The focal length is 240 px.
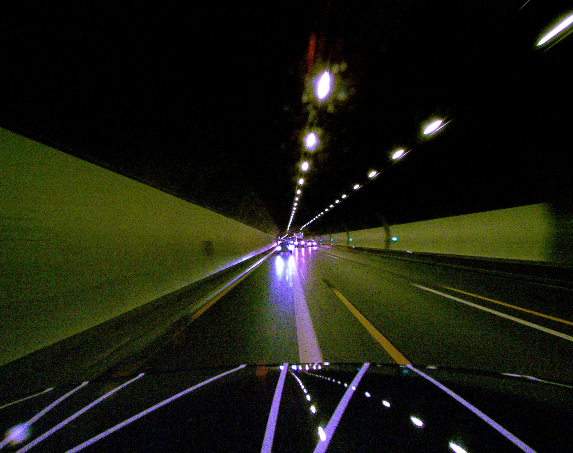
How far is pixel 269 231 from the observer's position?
45.2m

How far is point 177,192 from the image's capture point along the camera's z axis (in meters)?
7.79

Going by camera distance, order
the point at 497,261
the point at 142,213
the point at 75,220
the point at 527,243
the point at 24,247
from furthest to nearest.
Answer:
the point at 527,243 > the point at 497,261 > the point at 142,213 > the point at 75,220 > the point at 24,247

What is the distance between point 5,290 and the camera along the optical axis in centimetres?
313

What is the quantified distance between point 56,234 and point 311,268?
975cm

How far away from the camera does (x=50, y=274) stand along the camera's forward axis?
3744 millimetres

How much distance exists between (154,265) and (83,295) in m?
2.42

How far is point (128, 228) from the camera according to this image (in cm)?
574

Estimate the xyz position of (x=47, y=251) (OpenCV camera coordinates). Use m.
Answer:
(-3.80, 0.40, 3.78)

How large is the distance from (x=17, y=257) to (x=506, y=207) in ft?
66.0

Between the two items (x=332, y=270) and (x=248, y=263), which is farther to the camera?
(x=248, y=263)

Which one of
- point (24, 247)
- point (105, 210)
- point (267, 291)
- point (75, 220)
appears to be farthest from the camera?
point (267, 291)

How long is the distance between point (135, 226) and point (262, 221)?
77.9 feet

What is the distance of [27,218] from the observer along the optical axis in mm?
3520

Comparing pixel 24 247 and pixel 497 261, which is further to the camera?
pixel 497 261

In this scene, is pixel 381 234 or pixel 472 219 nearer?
pixel 472 219

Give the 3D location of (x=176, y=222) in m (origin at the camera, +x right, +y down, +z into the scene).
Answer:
(-3.75, -0.12, 8.18)

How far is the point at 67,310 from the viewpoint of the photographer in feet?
12.6

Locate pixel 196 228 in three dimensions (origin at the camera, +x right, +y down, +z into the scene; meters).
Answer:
(-3.73, 0.11, 9.87)

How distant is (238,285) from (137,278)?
4.03m

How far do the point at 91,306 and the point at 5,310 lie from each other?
51.6 inches

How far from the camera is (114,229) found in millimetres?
5293

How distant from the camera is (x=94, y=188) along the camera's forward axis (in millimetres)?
4688
